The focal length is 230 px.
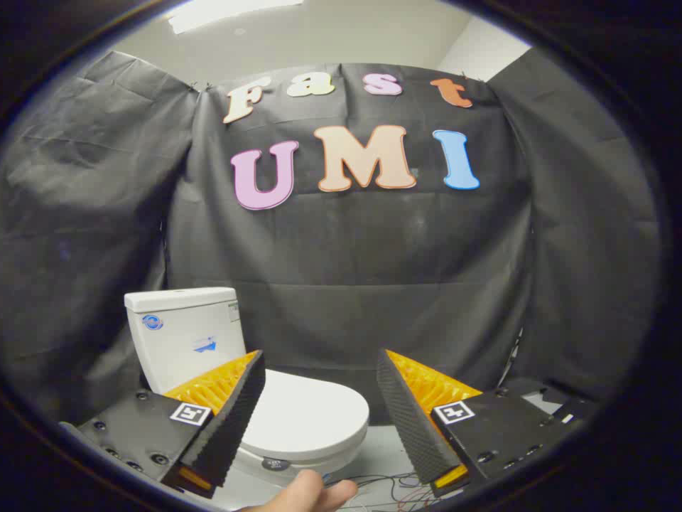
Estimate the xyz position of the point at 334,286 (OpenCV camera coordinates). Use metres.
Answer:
(-0.023, 0.119, 0.798)

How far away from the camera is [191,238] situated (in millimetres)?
834

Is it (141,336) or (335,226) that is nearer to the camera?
(141,336)

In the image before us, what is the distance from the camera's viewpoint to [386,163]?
751mm

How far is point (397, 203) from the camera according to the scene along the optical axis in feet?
2.545

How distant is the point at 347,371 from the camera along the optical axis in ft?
2.524

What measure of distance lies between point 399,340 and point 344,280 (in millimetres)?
321

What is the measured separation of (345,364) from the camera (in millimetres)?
772

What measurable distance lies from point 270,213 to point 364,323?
0.567 m

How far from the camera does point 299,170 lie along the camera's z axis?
78.7 cm

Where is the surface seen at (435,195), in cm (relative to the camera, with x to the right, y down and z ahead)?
(33.8, -25.1, 76.3)

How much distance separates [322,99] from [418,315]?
1.052 metres

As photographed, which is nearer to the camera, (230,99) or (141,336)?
(141,336)

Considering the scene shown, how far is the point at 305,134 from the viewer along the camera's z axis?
77.1 cm

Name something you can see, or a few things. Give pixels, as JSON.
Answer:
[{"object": "white lid", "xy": [303, 419]}]

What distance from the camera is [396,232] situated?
0.783 metres

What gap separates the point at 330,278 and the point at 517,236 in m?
0.780
